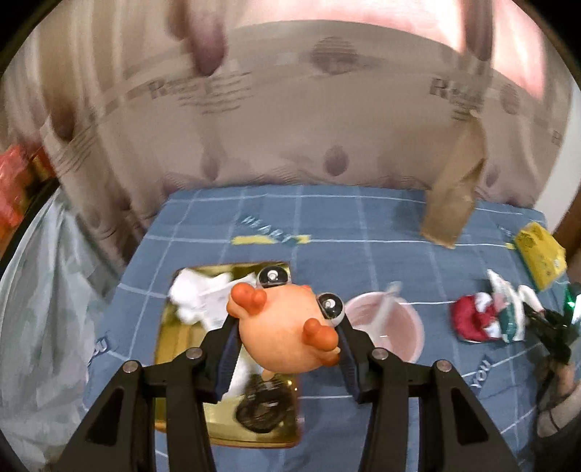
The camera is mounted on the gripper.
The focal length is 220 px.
- the gold box located at (182, 334) depth from viewpoint (millimetres): 286
- viewer distance to the pink bowl located at (392, 326) (millimetres): 232
- point (297, 69) range from camera (millimetres): 293
- viewer distance to point (229, 436) (millimetres): 196
